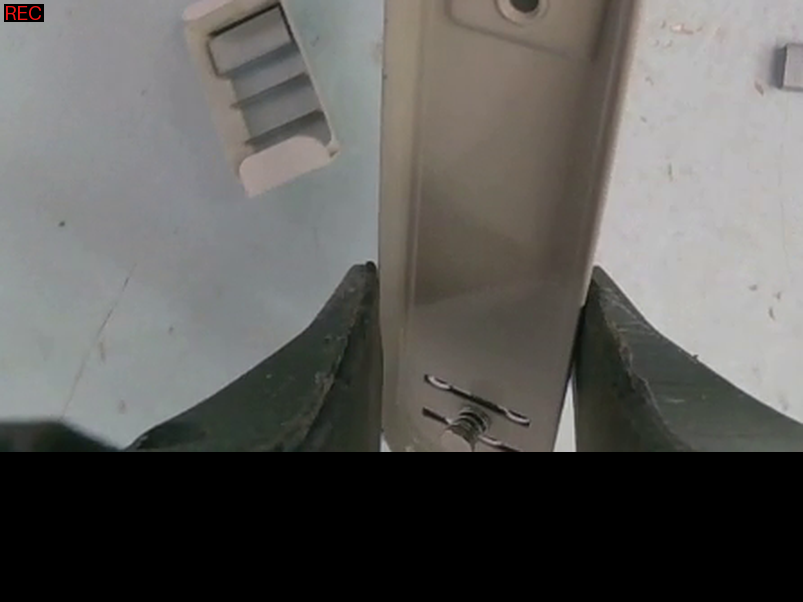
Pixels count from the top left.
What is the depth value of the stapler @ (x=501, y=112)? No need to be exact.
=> About 0.11 metres.
